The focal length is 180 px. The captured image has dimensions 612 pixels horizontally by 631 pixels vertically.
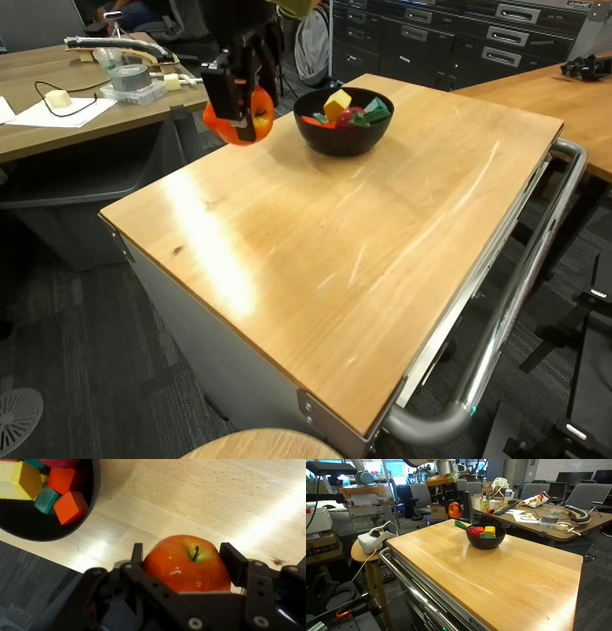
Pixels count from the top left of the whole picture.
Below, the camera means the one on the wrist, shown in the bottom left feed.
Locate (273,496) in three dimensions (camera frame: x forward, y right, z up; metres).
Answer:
(0.232, 0.158, 0.065)

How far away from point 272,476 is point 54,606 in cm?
112.9

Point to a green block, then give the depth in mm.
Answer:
[46,499], 225 mm

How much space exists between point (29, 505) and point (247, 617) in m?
0.298

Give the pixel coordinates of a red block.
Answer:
(70, 507)

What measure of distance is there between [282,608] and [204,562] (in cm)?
5.7

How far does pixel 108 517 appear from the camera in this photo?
0.272 metres

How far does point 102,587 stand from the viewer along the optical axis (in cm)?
10.4

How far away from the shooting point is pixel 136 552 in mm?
139

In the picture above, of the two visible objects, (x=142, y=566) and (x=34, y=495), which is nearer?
(x=142, y=566)

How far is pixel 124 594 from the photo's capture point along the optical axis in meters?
0.117

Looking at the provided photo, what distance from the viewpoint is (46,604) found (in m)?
1.667

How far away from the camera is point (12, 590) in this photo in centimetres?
163.7

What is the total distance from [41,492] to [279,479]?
0.302m

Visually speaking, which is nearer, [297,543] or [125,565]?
[125,565]

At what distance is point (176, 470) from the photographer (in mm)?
233

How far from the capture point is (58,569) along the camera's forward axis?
4.795ft

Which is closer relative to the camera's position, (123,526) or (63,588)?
(123,526)

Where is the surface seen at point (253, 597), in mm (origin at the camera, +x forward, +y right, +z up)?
(81, 46, -24)

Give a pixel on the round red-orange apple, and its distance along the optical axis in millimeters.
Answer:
(186, 566), 132 millimeters
